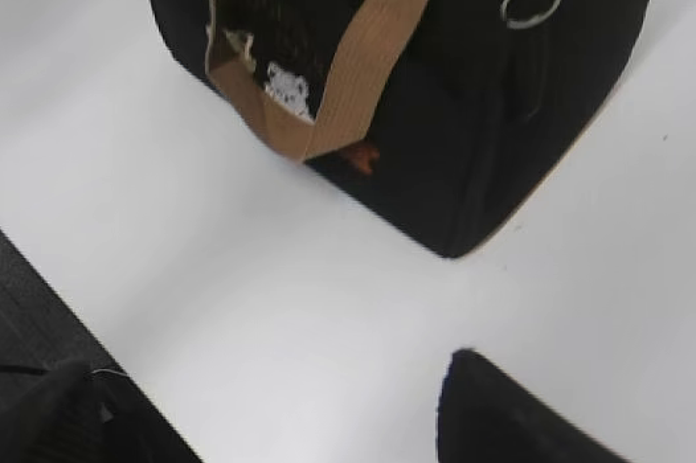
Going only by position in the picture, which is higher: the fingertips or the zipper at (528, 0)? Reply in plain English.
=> The zipper at (528, 0) is higher in the picture.
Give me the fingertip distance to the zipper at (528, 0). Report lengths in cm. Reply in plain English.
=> Around 22.1 cm, I'd say.
